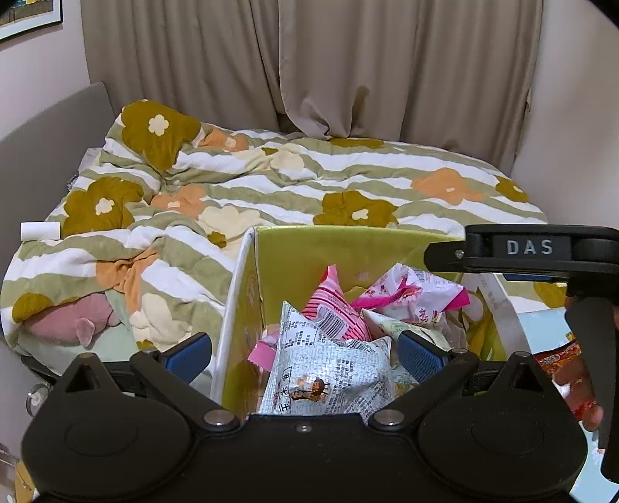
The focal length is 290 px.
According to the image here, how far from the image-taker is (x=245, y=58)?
3.149 feet

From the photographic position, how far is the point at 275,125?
3.995 ft

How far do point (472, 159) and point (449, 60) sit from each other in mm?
488

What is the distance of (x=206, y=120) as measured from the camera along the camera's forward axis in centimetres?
119.5

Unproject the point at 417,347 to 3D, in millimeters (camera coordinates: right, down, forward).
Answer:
(49, 35, 118)

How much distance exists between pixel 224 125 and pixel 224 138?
12.76 inches

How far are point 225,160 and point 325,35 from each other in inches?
25.80

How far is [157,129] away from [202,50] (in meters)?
0.484

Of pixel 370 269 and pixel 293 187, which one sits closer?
pixel 370 269

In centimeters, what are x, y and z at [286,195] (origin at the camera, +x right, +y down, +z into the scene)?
(-5.7, -21.5, 83.2)

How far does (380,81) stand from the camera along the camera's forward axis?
1002 millimetres

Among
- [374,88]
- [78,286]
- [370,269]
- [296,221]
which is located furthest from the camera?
[374,88]

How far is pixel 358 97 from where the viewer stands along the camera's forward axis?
1034mm

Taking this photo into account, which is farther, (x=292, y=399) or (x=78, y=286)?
(x=78, y=286)

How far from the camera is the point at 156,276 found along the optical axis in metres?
0.563

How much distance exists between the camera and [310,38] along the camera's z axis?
867 millimetres

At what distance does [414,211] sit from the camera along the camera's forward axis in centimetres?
78.4

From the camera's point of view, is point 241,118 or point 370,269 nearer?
point 370,269

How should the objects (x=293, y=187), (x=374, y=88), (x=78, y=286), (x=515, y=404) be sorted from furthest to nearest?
1. (x=374, y=88)
2. (x=293, y=187)
3. (x=78, y=286)
4. (x=515, y=404)

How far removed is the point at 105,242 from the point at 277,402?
2.047 feet

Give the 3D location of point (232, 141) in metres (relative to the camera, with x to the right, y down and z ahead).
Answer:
(-0.275, -0.481, 0.992)

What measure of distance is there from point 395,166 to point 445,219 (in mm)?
305

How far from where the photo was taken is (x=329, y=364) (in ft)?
0.566
